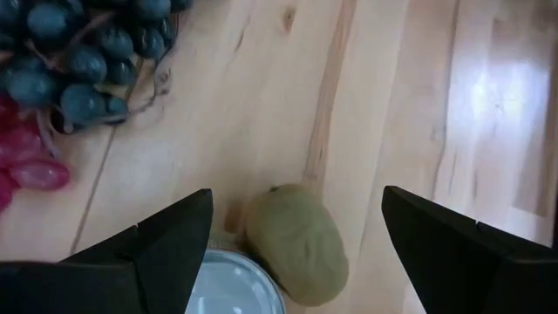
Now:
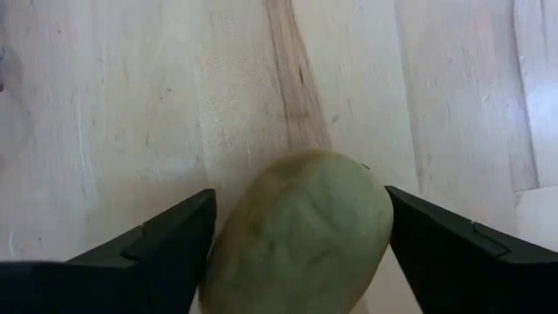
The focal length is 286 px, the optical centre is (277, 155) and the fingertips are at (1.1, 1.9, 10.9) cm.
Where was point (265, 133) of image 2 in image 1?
[289, 178]
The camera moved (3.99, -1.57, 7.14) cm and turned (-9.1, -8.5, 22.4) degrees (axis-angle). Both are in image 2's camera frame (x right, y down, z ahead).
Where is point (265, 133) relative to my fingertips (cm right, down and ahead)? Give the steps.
In image 1: (289, 178)
Lens distortion: small
Without the rotation = (289, 178) rotated by (9.1, 8.5, -22.4) degrees = (330, 119)
Shift in x = 330 − 265 = 65 px
Pixels from centre = 330 − 277 = 53 px
Depth = (focal length × move right − pixels from centre × move ahead) / shift = (286 × 3.99 − 53 × 7.14) / 65 = (1141.14 − 378.42) / 65 = 762.72 / 65 = 11.7 cm
Right of the camera = (x − centre x) × depth / focal length = (265 − 277) × 11.7 / 286 = -0.5 cm
Down from the camera = (y − centre y) × depth / focal length = (133 − 155) × 11.7 / 286 = -0.9 cm
From the fingertips = (right, down, depth) − fingertips = (-0.5, -0.9, 11.7) − (1.1, 1.9, 10.9) = (-1.6, -2.8, 0.8) cm
If I closed now, would that point be between the fingertips? no
